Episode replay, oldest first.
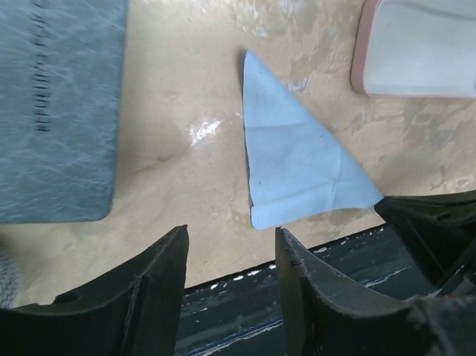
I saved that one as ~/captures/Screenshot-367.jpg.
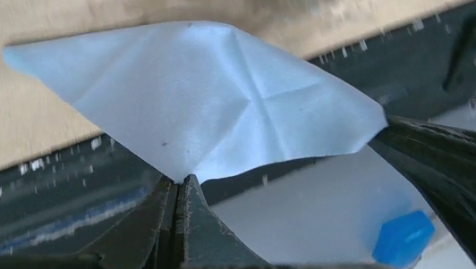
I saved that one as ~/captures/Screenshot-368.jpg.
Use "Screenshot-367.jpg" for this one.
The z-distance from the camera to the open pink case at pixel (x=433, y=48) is 25.3 cm.
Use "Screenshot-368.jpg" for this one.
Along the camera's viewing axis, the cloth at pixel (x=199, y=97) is 15.9 cm out.
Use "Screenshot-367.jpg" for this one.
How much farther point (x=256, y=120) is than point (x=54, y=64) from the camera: 8.4 cm.
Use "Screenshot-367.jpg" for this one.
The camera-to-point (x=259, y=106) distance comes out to 21.1 cm.
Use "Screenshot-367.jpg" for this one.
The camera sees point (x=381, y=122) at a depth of 26.2 cm.
